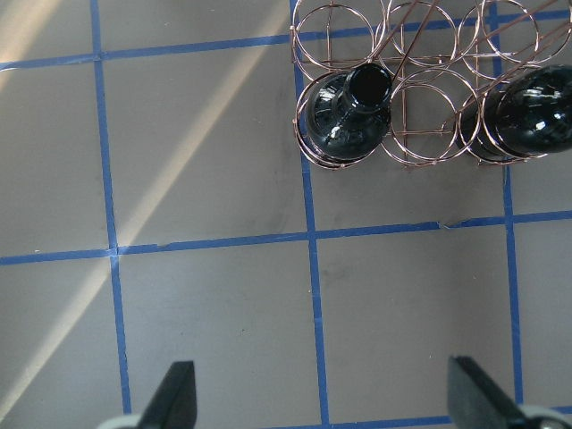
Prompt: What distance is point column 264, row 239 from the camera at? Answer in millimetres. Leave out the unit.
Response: 501

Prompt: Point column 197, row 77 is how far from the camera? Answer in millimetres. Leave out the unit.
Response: 497

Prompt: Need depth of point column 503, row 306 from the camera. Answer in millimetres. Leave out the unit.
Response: 496

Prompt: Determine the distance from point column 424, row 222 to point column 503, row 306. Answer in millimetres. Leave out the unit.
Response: 138

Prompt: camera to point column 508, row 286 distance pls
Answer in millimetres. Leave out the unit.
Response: 495

